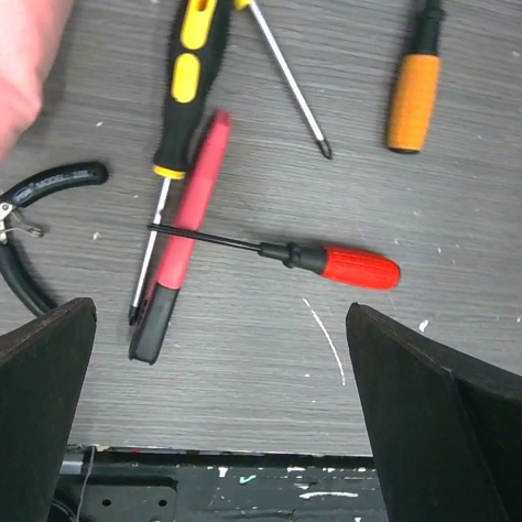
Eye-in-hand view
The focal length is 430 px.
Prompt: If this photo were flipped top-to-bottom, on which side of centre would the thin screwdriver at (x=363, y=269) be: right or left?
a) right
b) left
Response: a

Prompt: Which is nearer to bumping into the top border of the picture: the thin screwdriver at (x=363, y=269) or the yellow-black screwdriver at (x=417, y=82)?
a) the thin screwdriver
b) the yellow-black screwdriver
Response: b

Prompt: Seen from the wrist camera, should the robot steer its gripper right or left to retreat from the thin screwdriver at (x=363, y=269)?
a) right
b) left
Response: b

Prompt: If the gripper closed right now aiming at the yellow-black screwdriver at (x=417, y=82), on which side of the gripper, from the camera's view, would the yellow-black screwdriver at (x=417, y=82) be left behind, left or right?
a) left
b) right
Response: b

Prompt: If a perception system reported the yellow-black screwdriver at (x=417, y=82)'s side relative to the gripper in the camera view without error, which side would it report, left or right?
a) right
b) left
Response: a

